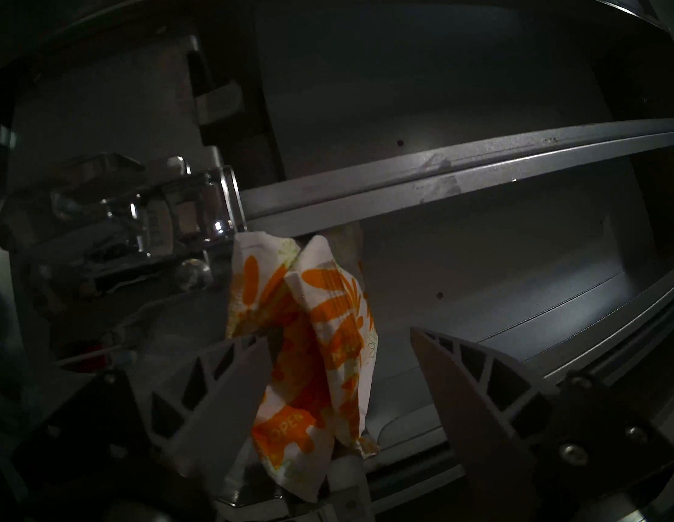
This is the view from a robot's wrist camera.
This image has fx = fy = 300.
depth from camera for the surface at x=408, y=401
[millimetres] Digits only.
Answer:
202
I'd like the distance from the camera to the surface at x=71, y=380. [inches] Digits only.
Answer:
3.8
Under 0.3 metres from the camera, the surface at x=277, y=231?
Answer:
Yes
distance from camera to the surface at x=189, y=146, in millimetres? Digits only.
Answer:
116
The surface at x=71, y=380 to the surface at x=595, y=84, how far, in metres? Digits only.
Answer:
0.501
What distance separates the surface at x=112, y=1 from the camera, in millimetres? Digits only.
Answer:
100
